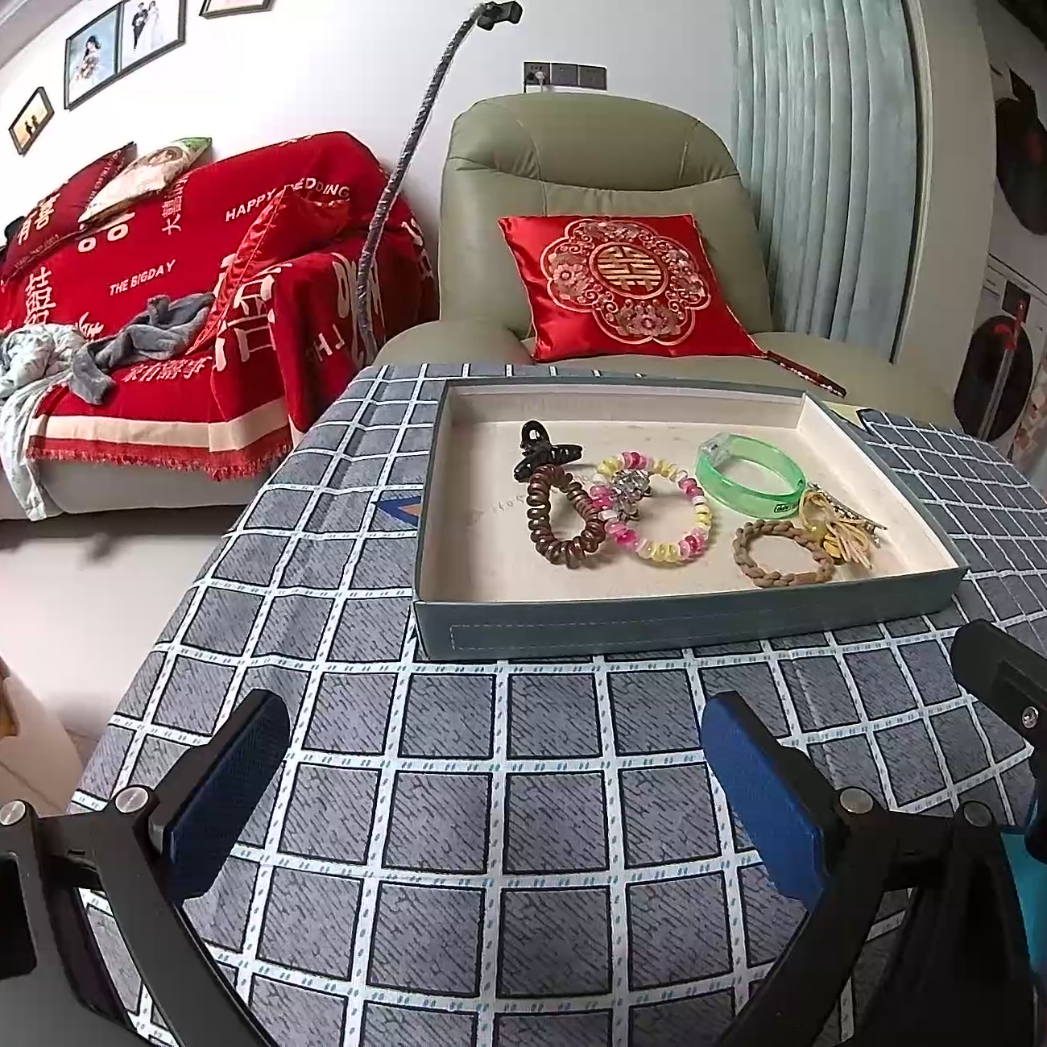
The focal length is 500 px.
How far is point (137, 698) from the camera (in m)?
0.18
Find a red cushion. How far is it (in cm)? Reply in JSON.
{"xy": [611, 285], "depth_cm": 75.4}
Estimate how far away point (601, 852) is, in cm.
13.8
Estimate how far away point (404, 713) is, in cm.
18.1
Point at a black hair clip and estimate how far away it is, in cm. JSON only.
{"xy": [540, 452], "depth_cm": 28.4}
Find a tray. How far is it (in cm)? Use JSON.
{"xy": [473, 583], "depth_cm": 22.8}
